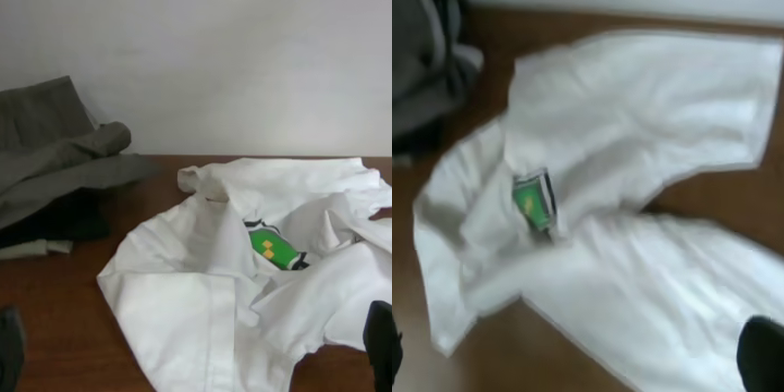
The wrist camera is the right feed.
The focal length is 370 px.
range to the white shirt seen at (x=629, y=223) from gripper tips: 30 cm
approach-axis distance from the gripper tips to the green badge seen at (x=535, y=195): 34 cm
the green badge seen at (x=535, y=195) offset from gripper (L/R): left: 4 cm
